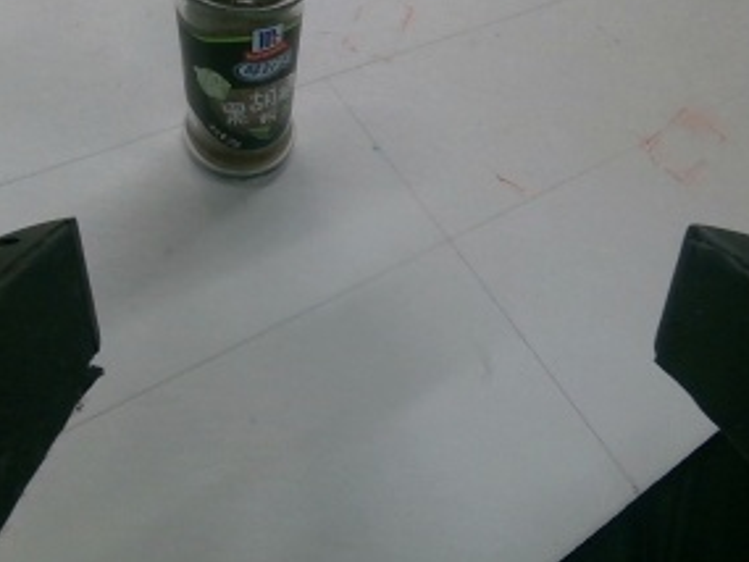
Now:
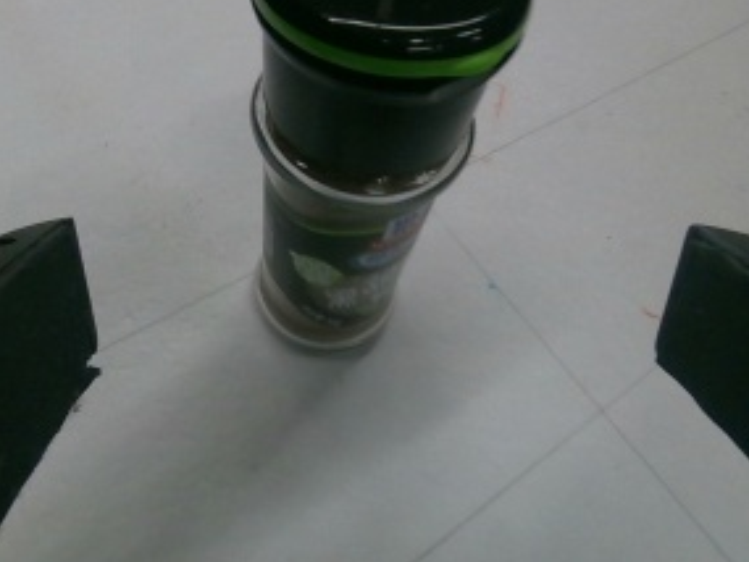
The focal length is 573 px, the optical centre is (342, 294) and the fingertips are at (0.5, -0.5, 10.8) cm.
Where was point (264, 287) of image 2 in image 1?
[188, 125]
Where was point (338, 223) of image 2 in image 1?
[220, 32]
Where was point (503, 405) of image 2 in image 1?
[370, 228]
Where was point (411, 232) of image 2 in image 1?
[279, 51]
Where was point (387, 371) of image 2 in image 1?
[282, 197]
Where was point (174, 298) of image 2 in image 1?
[121, 135]
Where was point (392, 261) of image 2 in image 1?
[270, 79]
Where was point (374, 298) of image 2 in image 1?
[262, 118]
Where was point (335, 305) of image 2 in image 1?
[231, 122]
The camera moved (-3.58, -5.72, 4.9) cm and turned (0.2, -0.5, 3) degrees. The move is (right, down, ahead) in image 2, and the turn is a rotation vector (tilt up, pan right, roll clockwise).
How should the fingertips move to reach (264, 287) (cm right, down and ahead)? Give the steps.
Same point in image 1: (188, 125)
Lens distortion: small
With the camera's turn undone = (188, 125) rotated by (-0.2, 0.5, -3) degrees = (185, 136)
Shift in y = 136 - 287 = -151 px
Pixels from centre = 136 - 294 = -158 px
Depth = (focal length * move down - pixels from centre * move ahead) / shift = (573 * (-5.72) - (-158) * 4.9) / (-151) = (-3277.56 - (-774.2)) / (-151) = -2503.36 / (-151) = 16.6 cm
Right of the camera = (x - centre x) * depth / focal length = (264 - 342) * 16.6 / 573 = -2.3 cm
Down from the camera = (y - centre y) * depth / focal length = (287 - 294) * 16.6 / 573 = -0.2 cm
From the fingertips = (right, down, depth) - fingertips = (-2.3, -0.2, 16.6) - (0.5, -0.5, 10.8) = (-2.8, 0.3, 5.8) cm
If I closed now, would that point be between the fingertips? no
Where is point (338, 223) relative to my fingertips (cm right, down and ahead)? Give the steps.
Same point in image 1: (220, 32)
Lens distortion: small
With the camera's turn undone = (220, 32) rotated by (-0.2, 0.5, -3) degrees = (212, 41)
Shift in y = 41 - 223 = -182 px
Pixels from centre = 41 - 294 = -253 px
Depth = (focal length * move down - pixels from centre * move ahead) / shift = (573 * (-5.72) - (-253) * 4.9) / (-182) = (-3277.56 - (-1239.7)) / (-182) = -2037.86 / (-182) = 11.2 cm
Right of the camera = (x - centre x) * depth / focal length = (338 - 342) * 11.2 / 573 = -0.1 cm
Down from the camera = (y - centre y) * depth / focal length = (223 - 294) * 11.2 / 573 = -1.4 cm
From the fingertips = (right, down, depth) - fingertips = (-0.1, -1.4, 11.2) - (0.5, -0.5, 10.8) = (-0.6, -0.9, 0.4) cm
If I closed now, would that point be between the fingertips? maybe
